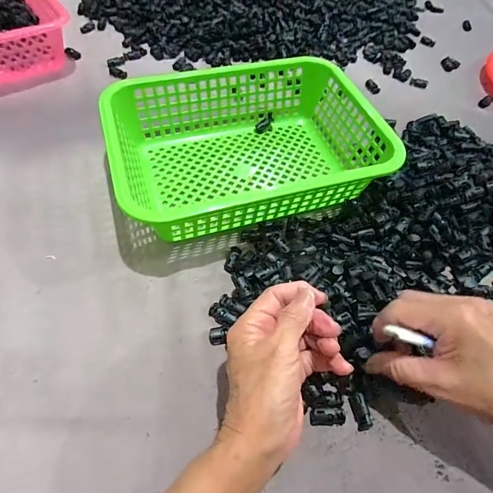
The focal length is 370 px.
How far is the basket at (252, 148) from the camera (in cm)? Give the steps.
Edges: (113, 186), (397, 134)
Physical size ≈ 33.7 cm
Size in pixels = sqrt((397 - 113)^2 + (186 - 134)^2) = 289 px
Depth = focal length * physical size / size in pixels = 370 * 33.7 / 289 = 43.1 cm
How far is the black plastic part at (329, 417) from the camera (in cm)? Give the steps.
Edges: (309, 418), (345, 416)
Physical size ≈ 3.0 cm
Size in pixels = sqrt((345 - 309)^2 + (418 - 416)^2) = 36 px
Depth = focal length * physical size / size in pixels = 370 * 3.0 / 36 = 30.8 cm
